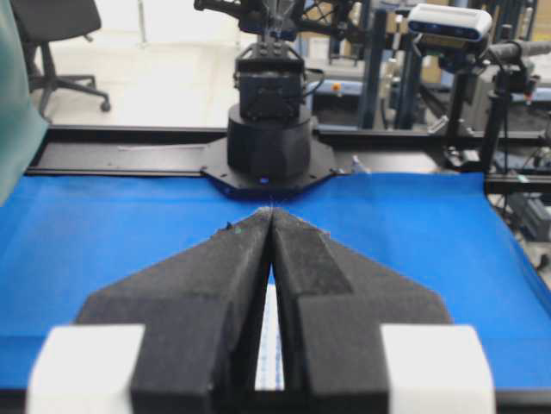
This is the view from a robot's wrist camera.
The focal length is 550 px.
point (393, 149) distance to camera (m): 1.001
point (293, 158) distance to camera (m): 0.824
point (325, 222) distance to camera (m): 0.760
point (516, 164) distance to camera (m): 0.948
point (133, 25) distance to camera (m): 4.808
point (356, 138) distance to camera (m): 1.017
